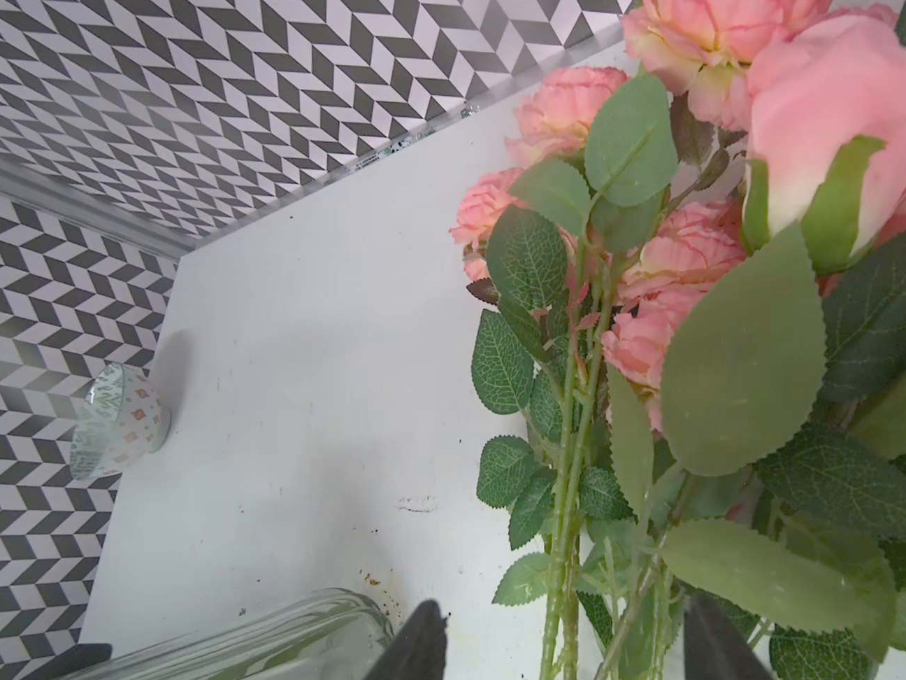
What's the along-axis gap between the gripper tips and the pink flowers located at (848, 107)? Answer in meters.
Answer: 0.076 m.
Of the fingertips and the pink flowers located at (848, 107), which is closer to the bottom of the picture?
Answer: The fingertips.
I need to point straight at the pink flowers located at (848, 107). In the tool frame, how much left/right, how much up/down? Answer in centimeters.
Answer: 8.2 cm to the right, 8.5 cm up.
